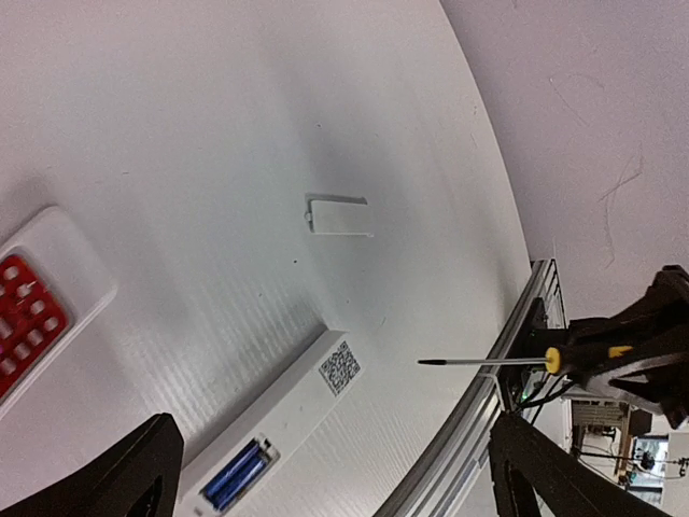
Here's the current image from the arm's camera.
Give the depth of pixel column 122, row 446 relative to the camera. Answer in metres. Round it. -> 0.07
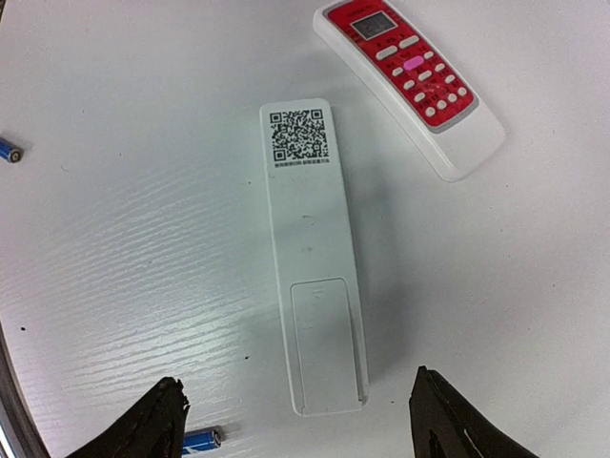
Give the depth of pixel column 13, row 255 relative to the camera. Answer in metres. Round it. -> 0.16
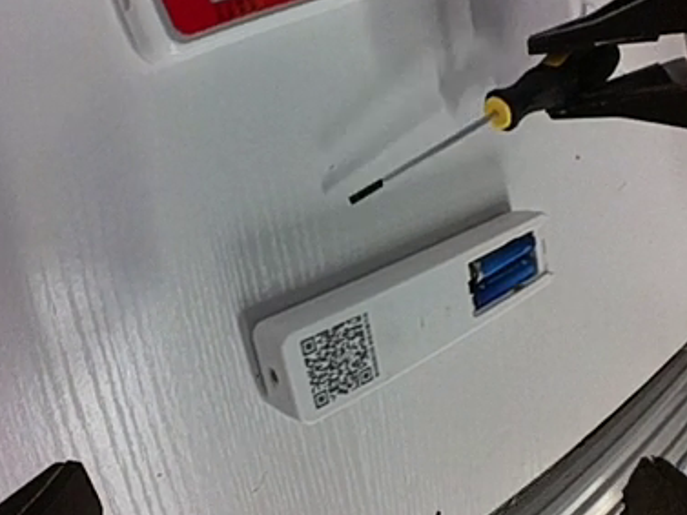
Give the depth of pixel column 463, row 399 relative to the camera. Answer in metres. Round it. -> 0.28
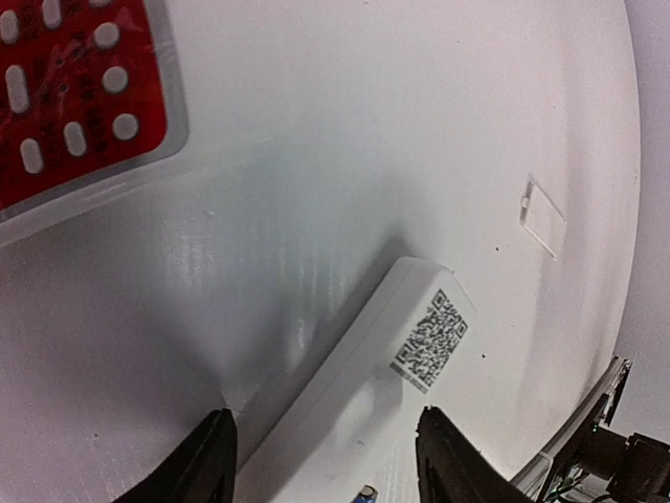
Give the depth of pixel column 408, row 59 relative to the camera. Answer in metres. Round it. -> 0.11
